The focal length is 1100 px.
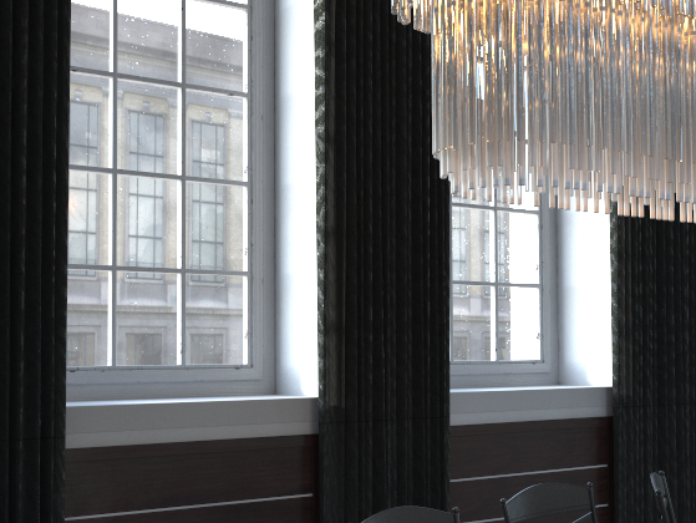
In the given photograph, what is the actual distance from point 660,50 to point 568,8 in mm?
299

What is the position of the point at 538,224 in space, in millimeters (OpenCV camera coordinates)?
(892, -172, 5131)

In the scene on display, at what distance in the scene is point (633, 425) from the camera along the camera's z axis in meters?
4.83

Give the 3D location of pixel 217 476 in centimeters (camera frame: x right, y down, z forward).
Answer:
(-44, 73, 375)

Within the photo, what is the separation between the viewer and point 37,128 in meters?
3.41

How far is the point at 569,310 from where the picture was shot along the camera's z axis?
5102mm

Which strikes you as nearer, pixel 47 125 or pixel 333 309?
pixel 47 125

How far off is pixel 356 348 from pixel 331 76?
989 mm

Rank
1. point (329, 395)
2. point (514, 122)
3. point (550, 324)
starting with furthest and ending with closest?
point (550, 324) → point (329, 395) → point (514, 122)

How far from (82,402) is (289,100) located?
54.8 inches

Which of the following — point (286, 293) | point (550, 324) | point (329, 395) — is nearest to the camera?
point (329, 395)

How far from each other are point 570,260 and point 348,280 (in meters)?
1.51

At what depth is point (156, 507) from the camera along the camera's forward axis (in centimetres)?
362

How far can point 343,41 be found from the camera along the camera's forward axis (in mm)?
4059

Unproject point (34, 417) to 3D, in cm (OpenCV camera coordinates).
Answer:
(-93, 47, 334)

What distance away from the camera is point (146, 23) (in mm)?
4119

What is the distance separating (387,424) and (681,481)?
169cm

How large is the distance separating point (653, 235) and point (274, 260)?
5.96 feet

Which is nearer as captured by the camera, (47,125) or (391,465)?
(47,125)

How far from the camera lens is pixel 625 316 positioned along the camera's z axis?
15.9 feet

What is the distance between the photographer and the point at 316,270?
157 inches

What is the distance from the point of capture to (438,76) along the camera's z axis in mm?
2126

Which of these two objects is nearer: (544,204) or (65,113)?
(65,113)
